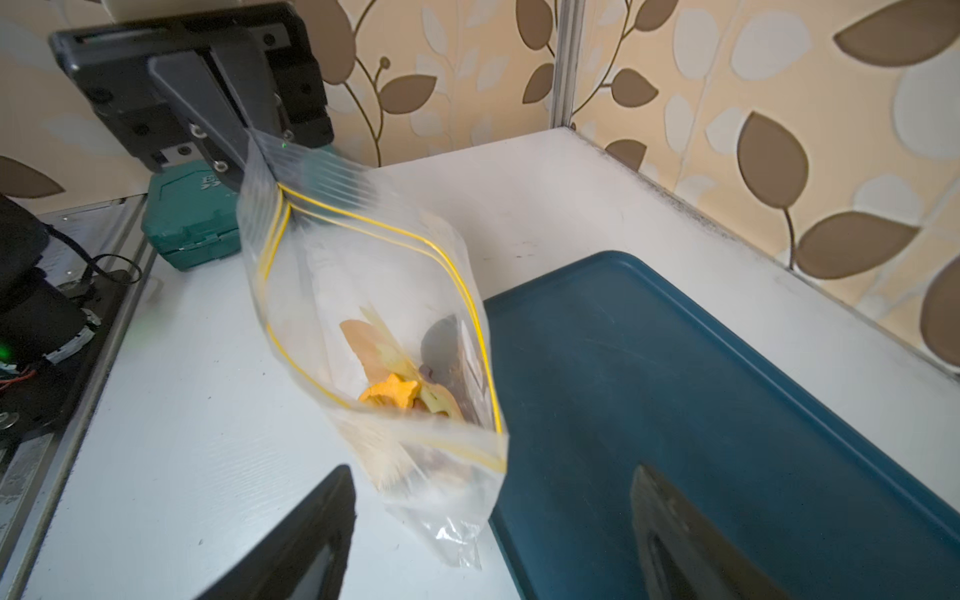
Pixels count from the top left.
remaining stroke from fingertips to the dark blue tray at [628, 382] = 17.0cm
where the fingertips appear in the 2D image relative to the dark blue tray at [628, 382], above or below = below
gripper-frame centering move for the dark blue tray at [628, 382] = right by 12.2cm; down by 10.7cm
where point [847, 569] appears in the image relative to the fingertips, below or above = below
